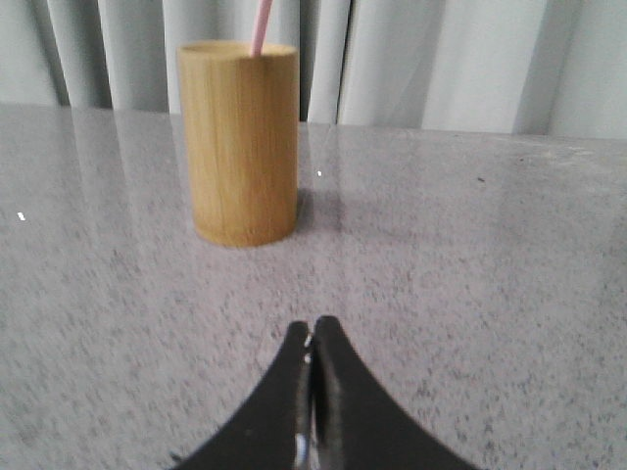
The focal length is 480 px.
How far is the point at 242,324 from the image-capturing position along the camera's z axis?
0.268m

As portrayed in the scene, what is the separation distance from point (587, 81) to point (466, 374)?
548 millimetres

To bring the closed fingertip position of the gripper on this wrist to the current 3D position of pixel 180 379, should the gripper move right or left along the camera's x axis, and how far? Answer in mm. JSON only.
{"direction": "left", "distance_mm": 65}

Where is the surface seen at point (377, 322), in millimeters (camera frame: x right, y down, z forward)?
(38, 56, 273)

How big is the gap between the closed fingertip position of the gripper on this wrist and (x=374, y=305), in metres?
0.175

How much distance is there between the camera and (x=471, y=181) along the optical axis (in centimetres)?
48.2

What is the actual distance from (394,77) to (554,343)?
1.539 ft

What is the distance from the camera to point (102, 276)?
1.007 ft

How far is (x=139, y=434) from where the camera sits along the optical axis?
0.202m

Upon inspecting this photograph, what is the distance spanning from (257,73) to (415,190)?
8.56 inches

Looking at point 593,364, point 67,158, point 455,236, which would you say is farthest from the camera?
point 67,158

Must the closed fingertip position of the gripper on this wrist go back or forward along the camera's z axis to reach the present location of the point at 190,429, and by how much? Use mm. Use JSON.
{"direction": "forward", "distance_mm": 89}

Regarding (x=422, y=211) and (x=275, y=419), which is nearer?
(x=275, y=419)

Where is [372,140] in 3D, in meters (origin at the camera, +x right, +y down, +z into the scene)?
(0.078, -0.104, 0.602)

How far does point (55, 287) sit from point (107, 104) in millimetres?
511

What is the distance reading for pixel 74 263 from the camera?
1.051ft

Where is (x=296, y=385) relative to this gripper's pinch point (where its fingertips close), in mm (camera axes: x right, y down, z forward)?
(-5, -4, -34)

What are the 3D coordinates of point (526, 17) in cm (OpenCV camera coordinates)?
(25.9, -24.8, 58.4)

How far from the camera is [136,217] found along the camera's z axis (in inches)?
15.17

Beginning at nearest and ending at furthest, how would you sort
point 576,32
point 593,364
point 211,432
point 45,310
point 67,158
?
point 211,432 → point 593,364 → point 45,310 → point 67,158 → point 576,32

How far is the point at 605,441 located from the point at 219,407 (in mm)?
166

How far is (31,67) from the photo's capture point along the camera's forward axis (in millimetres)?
685

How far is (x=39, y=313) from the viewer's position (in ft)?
0.893

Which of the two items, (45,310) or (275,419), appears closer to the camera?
(275,419)

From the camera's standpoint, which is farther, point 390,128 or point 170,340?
point 390,128

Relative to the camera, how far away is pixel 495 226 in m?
0.390

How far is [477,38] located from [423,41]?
67mm
